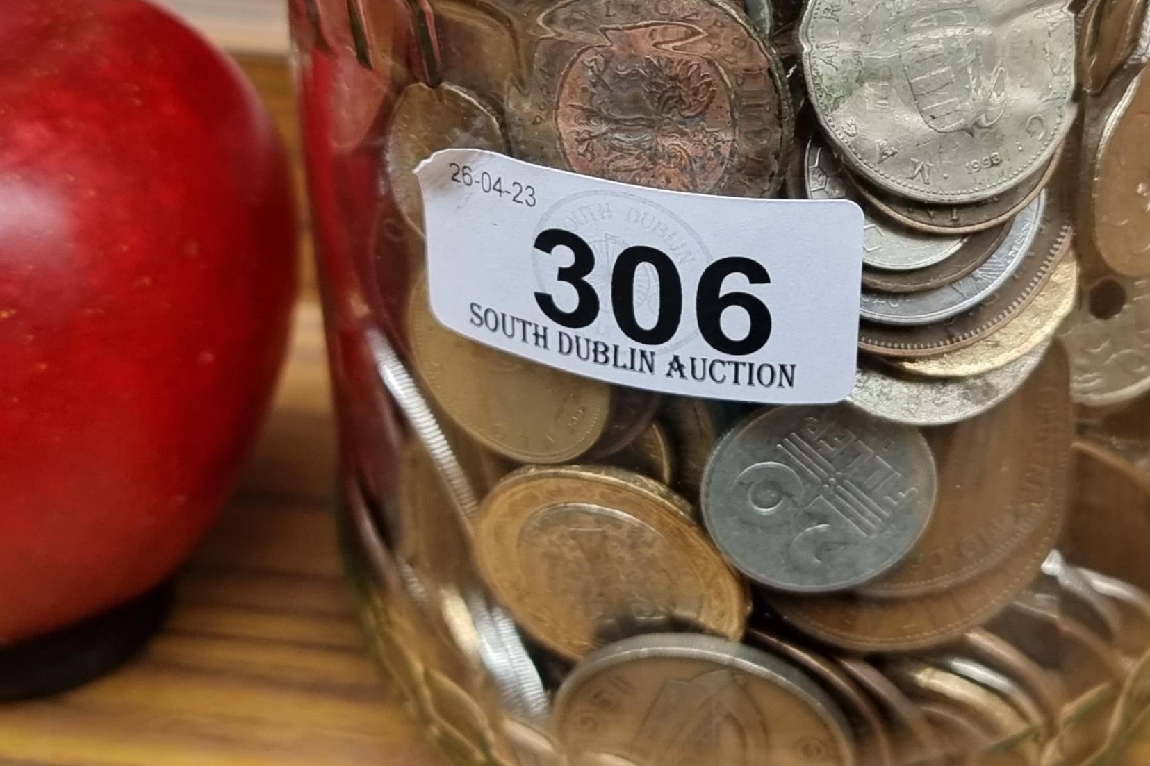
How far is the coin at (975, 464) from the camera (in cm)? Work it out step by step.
Endpoints: (1057, 343), (860, 595)
Actual size: about 2.8 cm
Apparent size = sqrt((1057 - 860)^2 + (595 - 343)^2) = 320 px
Focal length: about 1950 px
Depth = focal length * actual size / apparent size = 1950 * 2.8 / 320 = 17.1 cm
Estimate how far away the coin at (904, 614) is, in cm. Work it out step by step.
Endpoints: (772, 608), (1039, 569)
Actual size: about 2.3 cm
Apparent size = sqrt((1039 - 772)^2 + (608 - 569)^2) = 270 px
Depth = focal length * actual size / apparent size = 1950 * 2.3 / 270 = 16.6 cm
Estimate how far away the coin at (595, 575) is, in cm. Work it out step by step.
Endpoints: (484, 583), (743, 583)
Actual size: about 2.3 cm
Apparent size = 743 - 484 = 259 px
Depth = focal length * actual size / apparent size = 1950 * 2.3 / 259 = 17.3 cm
